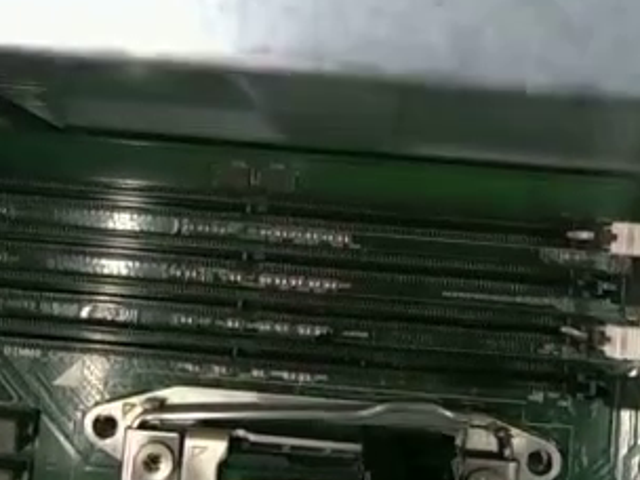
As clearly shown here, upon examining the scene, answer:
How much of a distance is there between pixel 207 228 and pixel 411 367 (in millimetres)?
53

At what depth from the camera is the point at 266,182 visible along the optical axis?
0.183 m

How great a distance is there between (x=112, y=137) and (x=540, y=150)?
0.295 feet

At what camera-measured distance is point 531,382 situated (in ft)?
0.599

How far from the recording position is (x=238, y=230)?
0.184 meters

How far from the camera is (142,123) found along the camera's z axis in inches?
7.06

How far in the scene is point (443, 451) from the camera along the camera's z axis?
0.475 ft

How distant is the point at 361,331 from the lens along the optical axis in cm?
18.3

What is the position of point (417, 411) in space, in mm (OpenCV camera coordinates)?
(21, 36, 181)

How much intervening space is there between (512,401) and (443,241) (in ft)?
0.123

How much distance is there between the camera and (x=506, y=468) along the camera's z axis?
180 millimetres

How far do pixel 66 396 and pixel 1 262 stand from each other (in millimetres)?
32

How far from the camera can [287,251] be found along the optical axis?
0.183 metres

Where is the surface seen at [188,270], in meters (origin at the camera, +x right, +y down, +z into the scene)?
(-0.028, 0.006, 0.184)

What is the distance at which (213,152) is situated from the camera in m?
0.183

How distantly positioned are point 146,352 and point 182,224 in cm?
2.9

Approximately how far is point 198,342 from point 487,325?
0.062 m

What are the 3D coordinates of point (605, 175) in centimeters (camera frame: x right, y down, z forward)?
(6.0, -1.4, 17.3)
